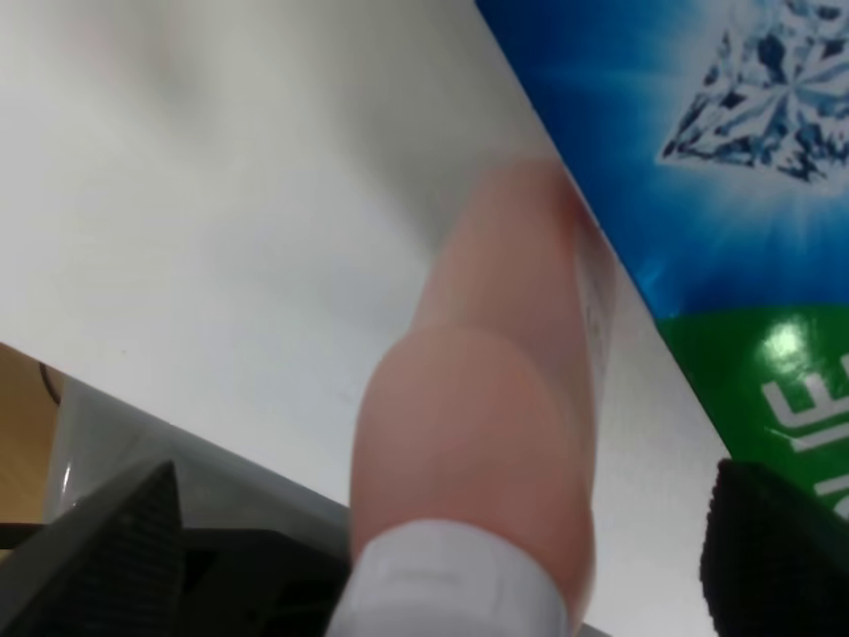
What 3D move, in the hand's own frame, puts the fingertips on the pink bottle at x=491, y=398?
right by 0.5 centimetres; up by 2.6 centimetres; back by 1.1 centimetres
